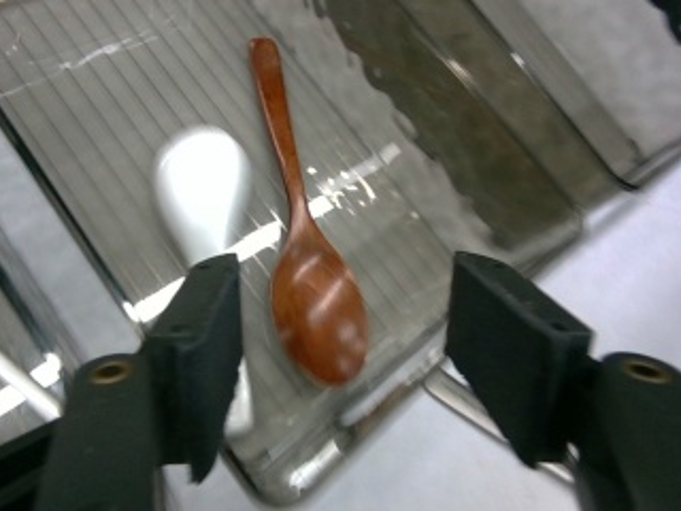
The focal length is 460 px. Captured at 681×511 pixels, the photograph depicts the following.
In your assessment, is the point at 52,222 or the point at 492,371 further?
the point at 52,222

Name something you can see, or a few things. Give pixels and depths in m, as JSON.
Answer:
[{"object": "brown spoon", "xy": [313, 288], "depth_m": 0.196}]

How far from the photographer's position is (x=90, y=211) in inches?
7.73

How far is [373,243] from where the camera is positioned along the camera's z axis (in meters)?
0.237

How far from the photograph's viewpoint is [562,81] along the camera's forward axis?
0.324m

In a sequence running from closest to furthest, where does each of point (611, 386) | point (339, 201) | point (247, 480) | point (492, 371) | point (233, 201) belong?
point (611, 386) < point (492, 371) < point (247, 480) < point (233, 201) < point (339, 201)

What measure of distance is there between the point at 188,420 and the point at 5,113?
0.204 m

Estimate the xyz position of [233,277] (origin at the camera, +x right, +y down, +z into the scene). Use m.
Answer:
(-0.022, 0.004, 0.092)

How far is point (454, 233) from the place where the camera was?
25.5 centimetres

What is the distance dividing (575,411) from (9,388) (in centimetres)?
18.7

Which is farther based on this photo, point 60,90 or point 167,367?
point 60,90

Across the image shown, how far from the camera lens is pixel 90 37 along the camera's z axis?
0.225 m

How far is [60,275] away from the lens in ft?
0.603

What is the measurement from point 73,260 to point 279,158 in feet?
0.343

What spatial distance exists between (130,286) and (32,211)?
0.174 ft

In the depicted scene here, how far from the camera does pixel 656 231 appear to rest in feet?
1.003

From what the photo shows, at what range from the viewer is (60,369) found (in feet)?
0.563

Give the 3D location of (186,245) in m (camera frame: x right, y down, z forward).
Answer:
(-0.068, -0.004, 0.200)
